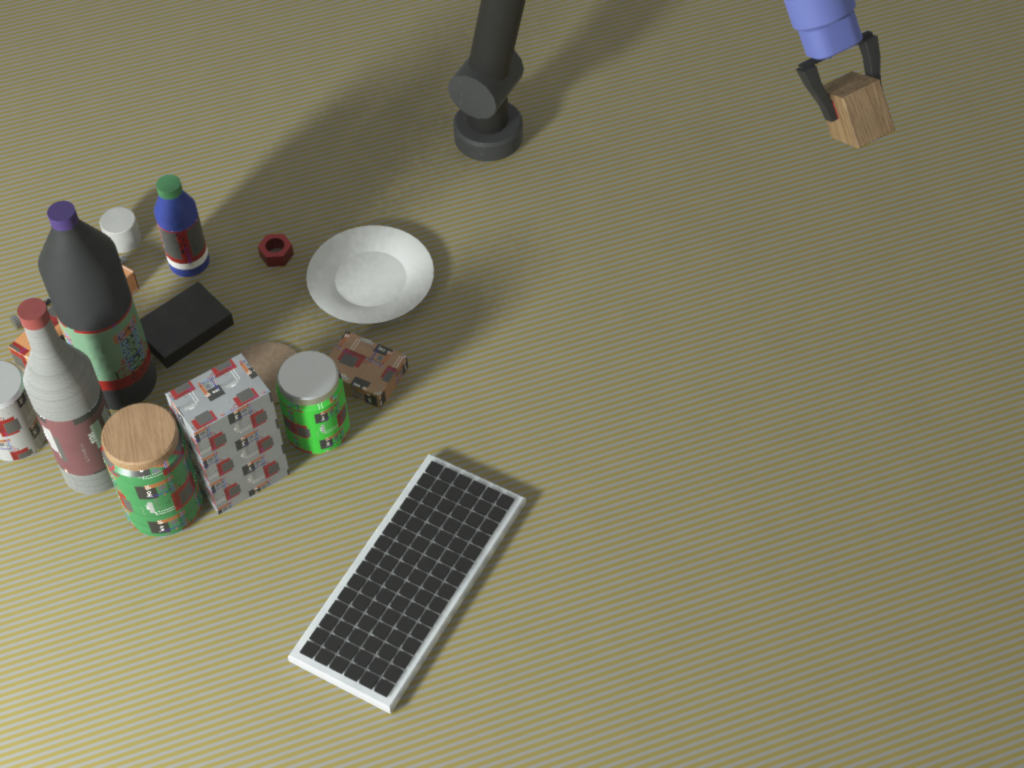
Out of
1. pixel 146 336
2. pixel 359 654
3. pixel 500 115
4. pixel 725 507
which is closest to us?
pixel 359 654

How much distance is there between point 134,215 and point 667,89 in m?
0.75

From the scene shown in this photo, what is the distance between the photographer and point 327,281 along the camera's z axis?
2.12 meters

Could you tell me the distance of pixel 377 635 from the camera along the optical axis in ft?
5.97

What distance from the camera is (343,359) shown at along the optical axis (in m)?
2.03

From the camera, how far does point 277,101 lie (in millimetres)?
2329

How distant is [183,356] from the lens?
206.5 cm

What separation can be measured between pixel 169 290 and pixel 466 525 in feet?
1.74

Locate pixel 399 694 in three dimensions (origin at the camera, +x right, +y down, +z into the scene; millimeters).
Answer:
(-120, 332, 1783)

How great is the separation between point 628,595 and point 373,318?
0.49 metres

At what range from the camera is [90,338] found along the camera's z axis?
1.91m

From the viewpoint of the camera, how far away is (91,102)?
2334mm

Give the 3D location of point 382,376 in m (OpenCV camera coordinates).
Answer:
(-0.156, -0.009, 2.011)

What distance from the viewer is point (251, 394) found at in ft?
5.99

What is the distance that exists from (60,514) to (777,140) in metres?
1.06

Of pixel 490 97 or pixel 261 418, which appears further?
pixel 490 97

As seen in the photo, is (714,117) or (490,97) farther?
(714,117)
